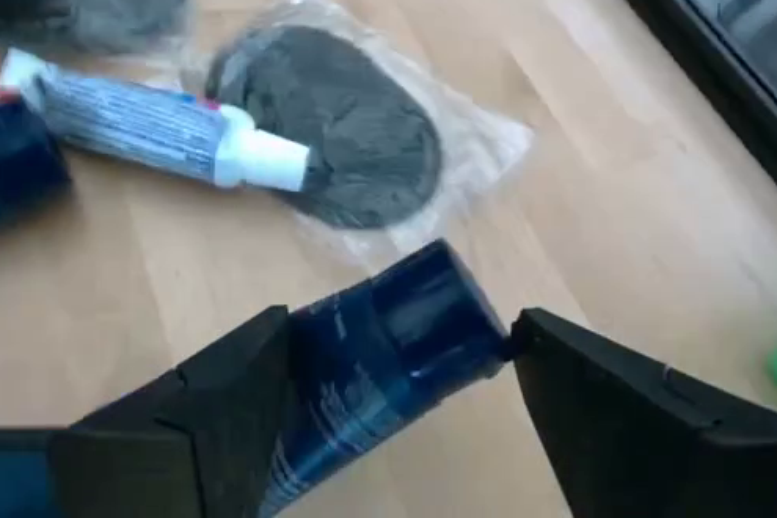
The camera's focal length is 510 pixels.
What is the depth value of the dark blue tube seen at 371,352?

around 9.6 centimeters

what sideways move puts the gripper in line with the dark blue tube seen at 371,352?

left 0.7 centimeters

